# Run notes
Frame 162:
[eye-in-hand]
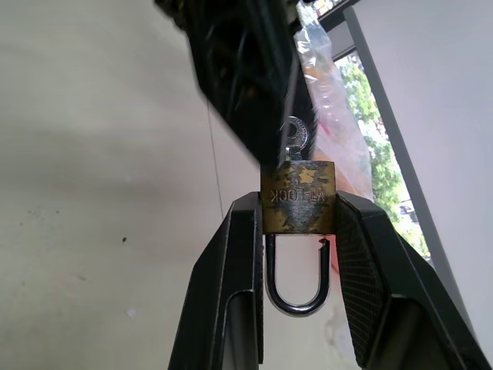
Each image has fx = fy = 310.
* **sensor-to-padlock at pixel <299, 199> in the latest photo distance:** 9.5 cm.
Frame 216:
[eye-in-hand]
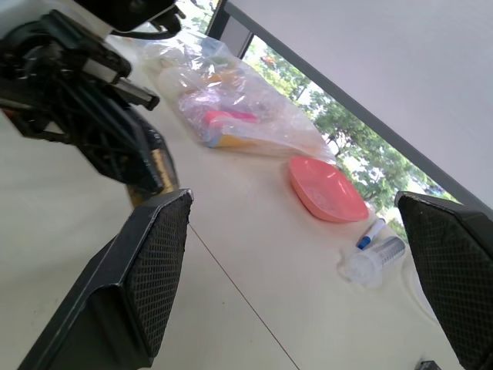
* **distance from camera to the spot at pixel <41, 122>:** 13.9 cm.
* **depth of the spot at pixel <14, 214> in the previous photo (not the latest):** 16.8 cm.
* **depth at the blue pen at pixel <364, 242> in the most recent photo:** 49.3 cm.
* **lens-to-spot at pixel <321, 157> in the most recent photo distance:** 59.7 cm.
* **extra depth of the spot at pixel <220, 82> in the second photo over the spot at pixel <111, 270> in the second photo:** 48.2 cm.
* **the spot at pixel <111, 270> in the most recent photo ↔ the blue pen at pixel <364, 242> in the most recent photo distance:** 49.4 cm.
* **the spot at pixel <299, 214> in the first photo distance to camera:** 9.4 cm.
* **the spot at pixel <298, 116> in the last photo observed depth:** 56.5 cm.
